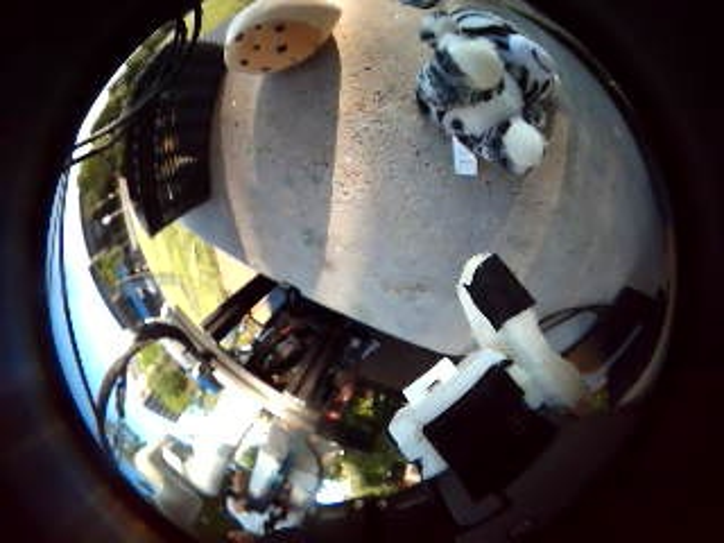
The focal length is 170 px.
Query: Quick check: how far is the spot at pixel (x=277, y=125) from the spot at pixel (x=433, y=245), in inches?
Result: 9.3 inches.
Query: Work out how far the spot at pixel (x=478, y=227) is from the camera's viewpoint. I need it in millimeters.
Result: 155 millimeters.
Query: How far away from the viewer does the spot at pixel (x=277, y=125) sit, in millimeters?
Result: 156 millimeters.
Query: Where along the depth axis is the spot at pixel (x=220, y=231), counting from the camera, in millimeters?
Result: 307 millimeters.
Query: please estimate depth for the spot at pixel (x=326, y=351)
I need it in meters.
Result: 0.354 meters.
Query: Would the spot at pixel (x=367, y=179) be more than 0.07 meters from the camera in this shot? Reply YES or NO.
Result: YES.
